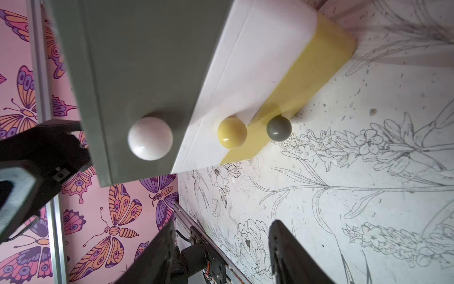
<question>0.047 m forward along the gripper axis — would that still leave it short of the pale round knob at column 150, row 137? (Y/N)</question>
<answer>N</answer>
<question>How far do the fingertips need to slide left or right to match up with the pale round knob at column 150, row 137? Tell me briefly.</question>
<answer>0.048 m left or so.</answer>
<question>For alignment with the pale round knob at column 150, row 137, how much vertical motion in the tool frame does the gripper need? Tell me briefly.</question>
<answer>Just 0.042 m up.</answer>
